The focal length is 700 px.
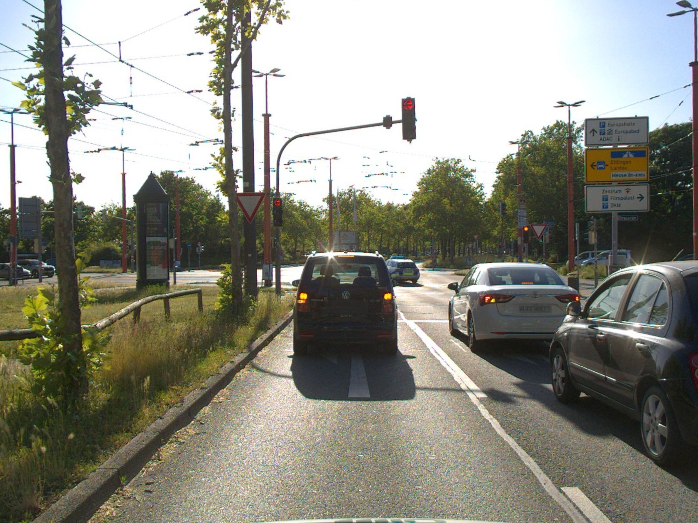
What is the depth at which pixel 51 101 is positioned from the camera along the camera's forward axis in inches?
254

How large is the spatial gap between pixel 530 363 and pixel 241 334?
4.78 m

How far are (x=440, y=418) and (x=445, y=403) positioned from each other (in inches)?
31.8

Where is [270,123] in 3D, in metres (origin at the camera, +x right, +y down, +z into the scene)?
(-4.85, -8.13, 43.35)

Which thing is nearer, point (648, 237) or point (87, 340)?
point (87, 340)

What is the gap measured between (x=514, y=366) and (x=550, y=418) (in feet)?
11.0

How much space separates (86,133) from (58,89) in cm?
48

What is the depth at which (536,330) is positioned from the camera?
11.1 m

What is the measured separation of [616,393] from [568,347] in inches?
53.1

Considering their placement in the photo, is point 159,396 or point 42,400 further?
point 159,396

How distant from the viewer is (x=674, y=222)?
6930cm

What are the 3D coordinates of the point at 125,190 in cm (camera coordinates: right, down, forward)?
(-2375, -722, 7504)

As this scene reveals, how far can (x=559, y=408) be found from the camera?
744cm

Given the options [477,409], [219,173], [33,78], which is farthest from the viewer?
[219,173]

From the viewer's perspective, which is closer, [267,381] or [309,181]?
[267,381]

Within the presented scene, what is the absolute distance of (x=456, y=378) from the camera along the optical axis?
916 centimetres

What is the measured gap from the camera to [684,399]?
17.0 feet

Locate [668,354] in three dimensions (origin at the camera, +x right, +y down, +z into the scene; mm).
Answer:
(2449, 680, 5386)

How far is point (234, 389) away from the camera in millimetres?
8363

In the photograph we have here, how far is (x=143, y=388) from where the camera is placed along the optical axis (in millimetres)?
6978

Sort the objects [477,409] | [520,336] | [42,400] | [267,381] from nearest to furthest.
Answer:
1. [42,400]
2. [477,409]
3. [267,381]
4. [520,336]

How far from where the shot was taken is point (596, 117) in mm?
25694

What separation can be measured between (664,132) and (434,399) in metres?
72.8
